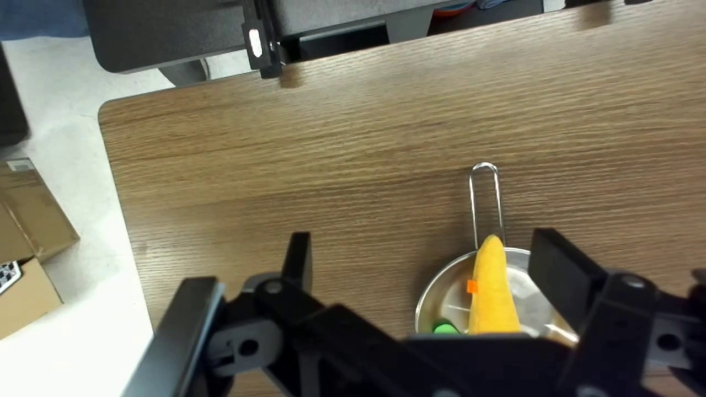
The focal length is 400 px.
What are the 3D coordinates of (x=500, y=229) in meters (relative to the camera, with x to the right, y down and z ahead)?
(0.126, 0.026, 0.346)

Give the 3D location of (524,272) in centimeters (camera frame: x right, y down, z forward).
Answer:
(14.2, 6.1, 33.8)

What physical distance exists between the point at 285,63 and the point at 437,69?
5.14 inches

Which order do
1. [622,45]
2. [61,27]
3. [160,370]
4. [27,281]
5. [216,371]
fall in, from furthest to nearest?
[27,281] → [61,27] → [622,45] → [216,371] → [160,370]

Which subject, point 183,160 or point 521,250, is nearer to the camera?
point 521,250

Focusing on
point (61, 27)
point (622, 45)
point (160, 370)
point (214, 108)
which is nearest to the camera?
point (160, 370)

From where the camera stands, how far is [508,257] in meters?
0.332

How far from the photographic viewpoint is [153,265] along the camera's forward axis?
399mm

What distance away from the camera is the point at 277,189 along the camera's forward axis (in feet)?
1.205

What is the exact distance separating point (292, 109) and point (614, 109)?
0.259 metres

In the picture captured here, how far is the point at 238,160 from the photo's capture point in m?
0.367

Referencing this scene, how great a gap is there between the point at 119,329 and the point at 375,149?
48.97 inches

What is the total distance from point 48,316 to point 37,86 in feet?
2.314

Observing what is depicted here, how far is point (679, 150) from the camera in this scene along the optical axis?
0.315m

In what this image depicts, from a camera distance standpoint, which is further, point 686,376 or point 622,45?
point 622,45

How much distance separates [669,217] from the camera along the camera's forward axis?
32.6 centimetres

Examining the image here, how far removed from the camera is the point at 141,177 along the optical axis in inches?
15.05

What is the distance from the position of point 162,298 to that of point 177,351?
0.358m

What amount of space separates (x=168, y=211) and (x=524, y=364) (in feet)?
1.205

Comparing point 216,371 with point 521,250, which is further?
point 521,250

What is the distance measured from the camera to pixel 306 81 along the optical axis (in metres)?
0.344

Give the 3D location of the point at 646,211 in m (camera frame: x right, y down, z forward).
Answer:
(0.237, 0.010, 0.328)

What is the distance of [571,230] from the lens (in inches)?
13.35
